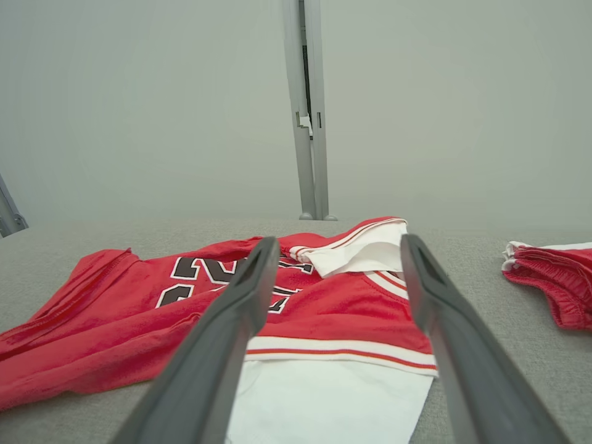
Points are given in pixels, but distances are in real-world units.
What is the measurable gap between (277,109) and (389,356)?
2.136 ft

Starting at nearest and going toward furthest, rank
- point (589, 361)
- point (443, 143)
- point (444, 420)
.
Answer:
point (444, 420), point (589, 361), point (443, 143)

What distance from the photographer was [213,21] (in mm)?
698

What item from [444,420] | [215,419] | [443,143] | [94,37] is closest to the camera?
[215,419]

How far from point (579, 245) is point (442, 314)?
0.38 meters

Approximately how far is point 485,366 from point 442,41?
71.9 cm

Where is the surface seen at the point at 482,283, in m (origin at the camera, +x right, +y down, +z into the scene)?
(0.201, 0.066, 0.309)

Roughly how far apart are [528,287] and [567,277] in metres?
0.05

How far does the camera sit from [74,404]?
24.2 centimetres

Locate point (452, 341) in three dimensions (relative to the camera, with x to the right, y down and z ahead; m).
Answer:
(0.036, 0.028, 0.068)

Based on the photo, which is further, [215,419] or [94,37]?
[94,37]

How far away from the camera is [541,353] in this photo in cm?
22.7

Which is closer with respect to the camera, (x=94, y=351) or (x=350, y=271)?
(x=94, y=351)

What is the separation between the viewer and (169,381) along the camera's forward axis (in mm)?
62

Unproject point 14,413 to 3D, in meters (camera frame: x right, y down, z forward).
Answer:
(-0.216, 0.147, 0.242)

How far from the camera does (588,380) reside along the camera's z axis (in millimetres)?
201

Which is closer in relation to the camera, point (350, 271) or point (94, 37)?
point (350, 271)

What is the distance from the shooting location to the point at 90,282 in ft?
1.04

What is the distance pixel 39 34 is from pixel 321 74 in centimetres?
73.5

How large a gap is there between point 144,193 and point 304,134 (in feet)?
1.72

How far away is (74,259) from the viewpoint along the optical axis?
443mm

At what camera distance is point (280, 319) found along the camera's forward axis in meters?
0.28

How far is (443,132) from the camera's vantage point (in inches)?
26.17
